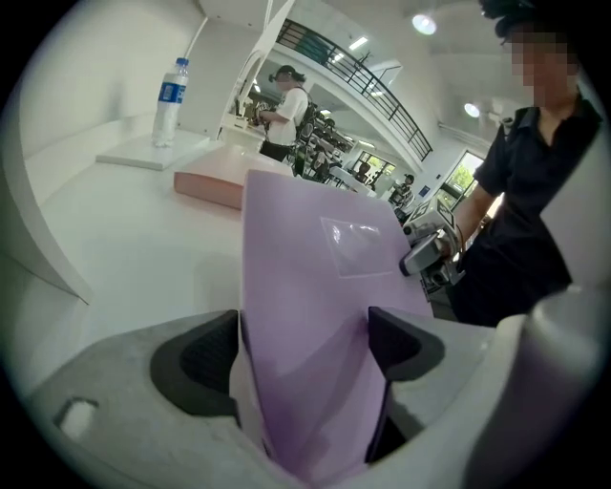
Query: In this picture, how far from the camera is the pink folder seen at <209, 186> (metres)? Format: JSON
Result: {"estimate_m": 0.20}
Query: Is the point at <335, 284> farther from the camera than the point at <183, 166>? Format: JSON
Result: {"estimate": false}
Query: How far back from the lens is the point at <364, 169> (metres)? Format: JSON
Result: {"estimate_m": 3.05}
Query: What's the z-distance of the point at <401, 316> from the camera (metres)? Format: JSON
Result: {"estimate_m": 0.08}
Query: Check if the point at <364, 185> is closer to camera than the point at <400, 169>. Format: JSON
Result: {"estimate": true}
